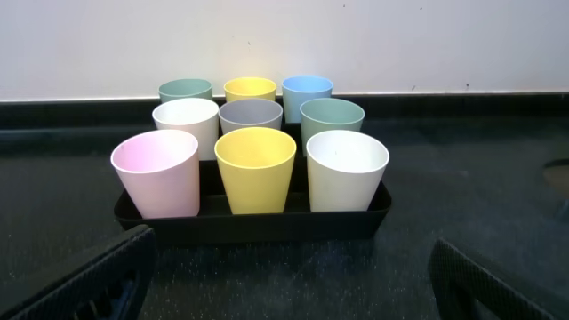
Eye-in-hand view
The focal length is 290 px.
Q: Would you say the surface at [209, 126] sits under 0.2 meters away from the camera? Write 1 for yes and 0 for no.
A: 0
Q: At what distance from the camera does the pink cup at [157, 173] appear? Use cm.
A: Roughly 23.6 centimeters
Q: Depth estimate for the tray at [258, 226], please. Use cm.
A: Roughly 26.6 centimeters
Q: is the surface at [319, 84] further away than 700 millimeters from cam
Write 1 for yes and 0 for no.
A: 0
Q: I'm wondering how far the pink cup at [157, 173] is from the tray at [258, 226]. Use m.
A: Roughly 0.099 meters
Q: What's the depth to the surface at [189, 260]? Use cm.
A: Roughly 26.2 centimeters
